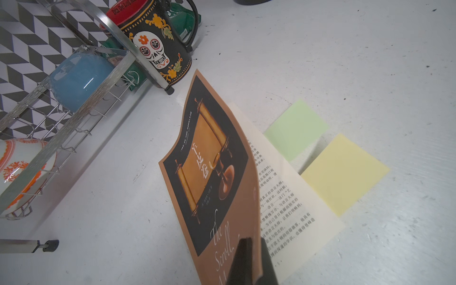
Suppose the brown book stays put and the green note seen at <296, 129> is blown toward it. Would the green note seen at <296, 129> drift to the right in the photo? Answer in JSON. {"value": "no"}
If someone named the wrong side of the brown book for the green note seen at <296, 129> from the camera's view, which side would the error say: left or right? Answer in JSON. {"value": "left"}
